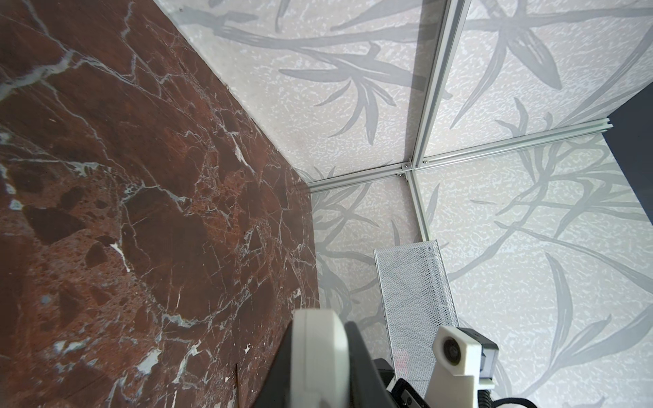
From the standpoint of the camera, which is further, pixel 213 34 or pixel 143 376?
pixel 213 34

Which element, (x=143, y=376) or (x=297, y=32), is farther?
(x=297, y=32)

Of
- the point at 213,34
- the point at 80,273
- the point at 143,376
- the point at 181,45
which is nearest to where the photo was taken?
the point at 80,273

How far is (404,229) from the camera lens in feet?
2.554

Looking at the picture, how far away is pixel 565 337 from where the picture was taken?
600 millimetres

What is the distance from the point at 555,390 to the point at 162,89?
1007 mm

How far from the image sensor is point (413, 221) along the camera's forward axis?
30.58 inches

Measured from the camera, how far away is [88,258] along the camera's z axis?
17.3cm

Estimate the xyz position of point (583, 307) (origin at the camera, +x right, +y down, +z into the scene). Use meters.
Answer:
(0.687, 0.259, 0.608)

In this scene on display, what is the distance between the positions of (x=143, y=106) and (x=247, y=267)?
0.242m

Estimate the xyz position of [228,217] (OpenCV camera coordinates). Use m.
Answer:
(-0.146, 0.019, 0.346)

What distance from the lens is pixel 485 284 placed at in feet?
2.220

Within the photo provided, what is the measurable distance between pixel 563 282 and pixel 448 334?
0.685 meters

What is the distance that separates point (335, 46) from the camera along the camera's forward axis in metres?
0.404

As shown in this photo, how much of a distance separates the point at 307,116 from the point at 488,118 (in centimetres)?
50.9

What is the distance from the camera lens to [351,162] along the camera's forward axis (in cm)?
77.8

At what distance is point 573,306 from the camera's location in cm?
61.5

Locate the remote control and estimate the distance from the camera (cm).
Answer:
[320, 353], 6.3 cm
